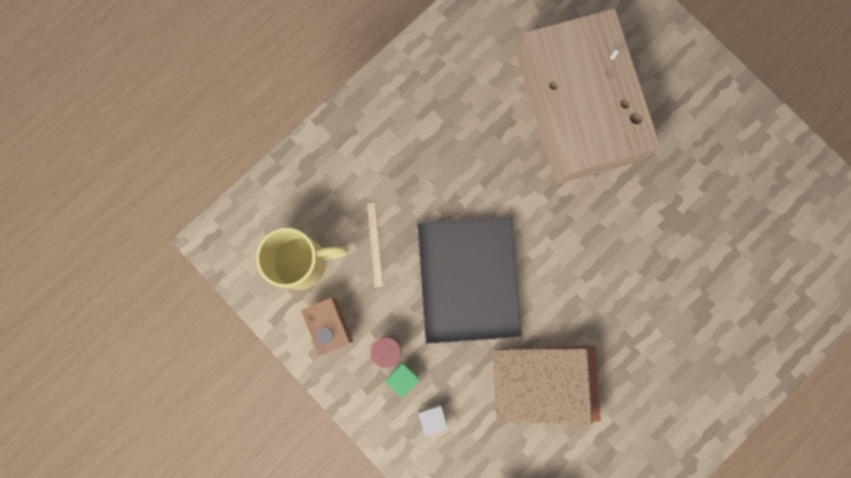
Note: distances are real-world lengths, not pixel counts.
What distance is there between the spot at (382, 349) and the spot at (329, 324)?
~7.4cm
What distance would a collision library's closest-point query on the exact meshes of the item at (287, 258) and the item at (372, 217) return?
~3.9cm
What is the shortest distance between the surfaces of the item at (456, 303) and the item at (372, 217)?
~5.2cm
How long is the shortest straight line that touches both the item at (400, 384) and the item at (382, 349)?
~0.6cm
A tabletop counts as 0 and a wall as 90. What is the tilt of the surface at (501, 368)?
~25°
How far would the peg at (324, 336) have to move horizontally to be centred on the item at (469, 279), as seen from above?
~19.7cm
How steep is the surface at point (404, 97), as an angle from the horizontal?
~0°
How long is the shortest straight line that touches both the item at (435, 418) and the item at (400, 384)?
~2.7cm
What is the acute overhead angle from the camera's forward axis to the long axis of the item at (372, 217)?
~6°
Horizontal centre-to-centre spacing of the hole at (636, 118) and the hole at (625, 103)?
~2.3cm
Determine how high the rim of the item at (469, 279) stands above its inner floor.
~1.6cm
